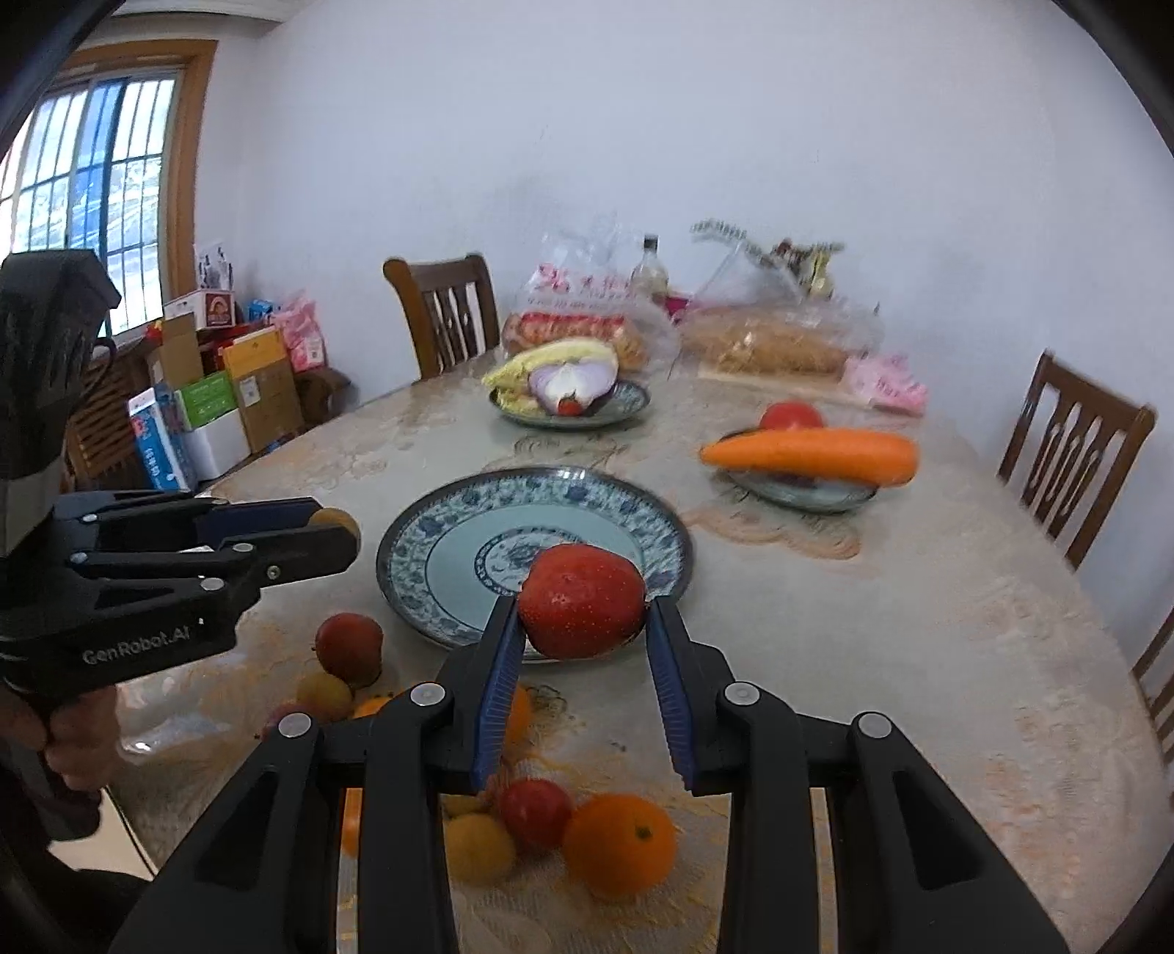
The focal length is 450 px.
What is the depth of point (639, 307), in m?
0.629
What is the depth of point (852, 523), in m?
0.301
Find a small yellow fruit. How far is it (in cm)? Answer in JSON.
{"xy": [478, 846], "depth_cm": 10.1}
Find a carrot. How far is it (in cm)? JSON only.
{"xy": [878, 459], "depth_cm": 29.2}
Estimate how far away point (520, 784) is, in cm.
12.4
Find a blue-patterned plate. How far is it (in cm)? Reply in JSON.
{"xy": [462, 548], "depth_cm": 26.1}
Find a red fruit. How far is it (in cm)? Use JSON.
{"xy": [580, 601], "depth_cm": 10.6}
